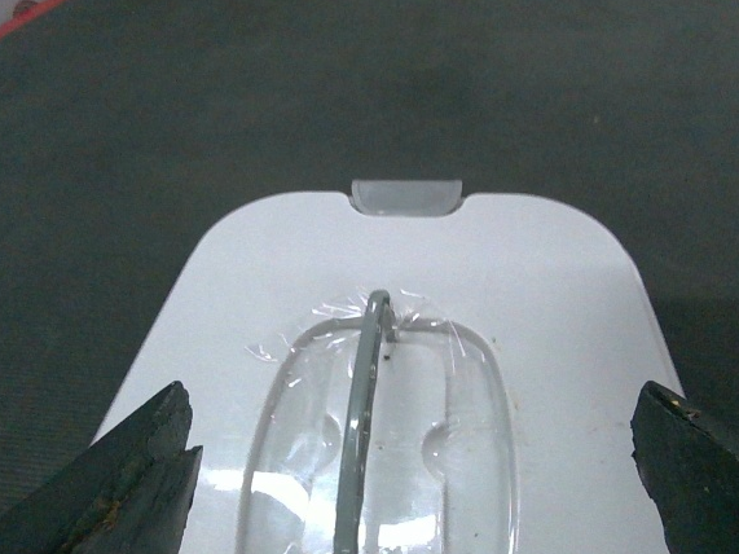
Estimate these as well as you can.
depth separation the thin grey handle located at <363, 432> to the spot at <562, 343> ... 3.1cm.
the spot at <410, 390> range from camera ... 19.3cm.
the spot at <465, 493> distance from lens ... 16.4cm.
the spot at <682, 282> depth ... 27.6cm.
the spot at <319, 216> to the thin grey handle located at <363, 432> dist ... 13.5cm.
